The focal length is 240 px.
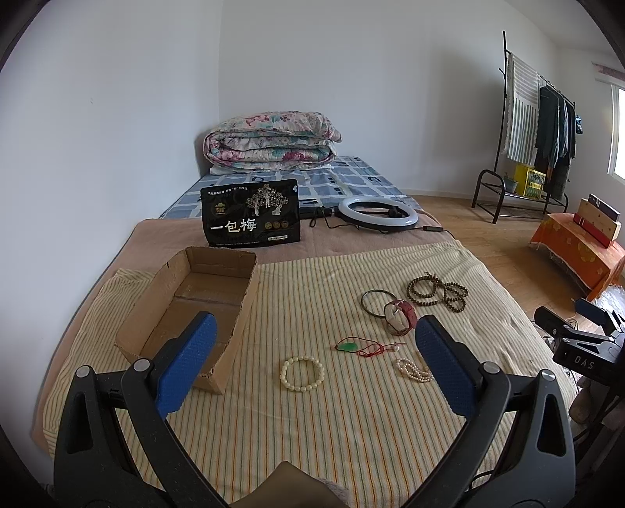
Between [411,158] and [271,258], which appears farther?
[411,158]

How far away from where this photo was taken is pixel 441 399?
0.25 m

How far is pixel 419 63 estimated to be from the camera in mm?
1345

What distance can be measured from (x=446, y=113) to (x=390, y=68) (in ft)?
1.99

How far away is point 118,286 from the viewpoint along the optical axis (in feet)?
1.32

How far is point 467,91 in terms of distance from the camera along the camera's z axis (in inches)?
57.01

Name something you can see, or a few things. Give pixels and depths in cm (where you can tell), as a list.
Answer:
- white bracelet (302, 374)
- green pendant (350, 346): 33.4 cm
- striped bed (312, 422): 23.6 cm
- open box (188, 305): 38.4 cm
- bangle (376, 303)

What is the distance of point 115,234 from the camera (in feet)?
1.67

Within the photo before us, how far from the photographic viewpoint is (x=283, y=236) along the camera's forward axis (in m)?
0.58

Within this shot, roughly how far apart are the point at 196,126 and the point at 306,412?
135.3 centimetres

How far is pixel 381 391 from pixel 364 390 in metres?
0.02

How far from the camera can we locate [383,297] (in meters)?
0.43

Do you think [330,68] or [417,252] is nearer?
[417,252]

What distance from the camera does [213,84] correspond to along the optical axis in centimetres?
121.8

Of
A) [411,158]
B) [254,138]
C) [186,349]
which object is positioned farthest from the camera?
[411,158]

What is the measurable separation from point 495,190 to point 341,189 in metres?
1.49

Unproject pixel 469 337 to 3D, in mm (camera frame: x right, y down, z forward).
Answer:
(271, 158, 331)

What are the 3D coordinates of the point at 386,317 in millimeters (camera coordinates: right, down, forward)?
(121, 118, 376)
